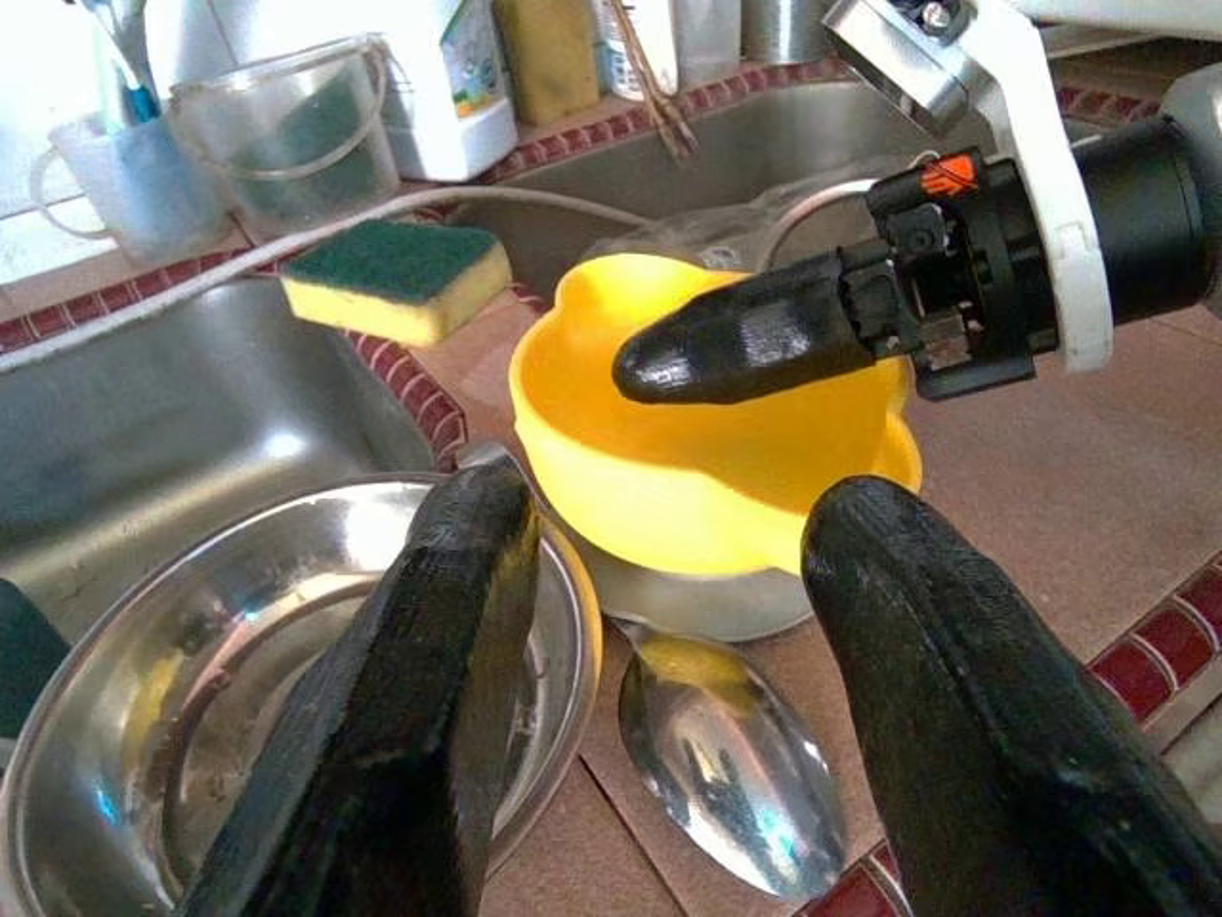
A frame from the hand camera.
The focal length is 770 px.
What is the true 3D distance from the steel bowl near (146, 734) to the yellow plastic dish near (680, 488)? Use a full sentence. The distance separating the steel bowl near (146, 734) and the yellow plastic dish near (680, 488) is roughly 16.8 centimetres.
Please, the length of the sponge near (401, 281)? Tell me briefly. The estimated length of the sponge near (401, 281) is 11.1 centimetres.
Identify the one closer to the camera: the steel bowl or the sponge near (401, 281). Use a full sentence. Of the steel bowl and the sponge near (401, 281), the lower depth value goes to the steel bowl.
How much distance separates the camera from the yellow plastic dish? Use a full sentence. Relative to the camera, the yellow plastic dish sits at a depth of 18.4 centimetres.
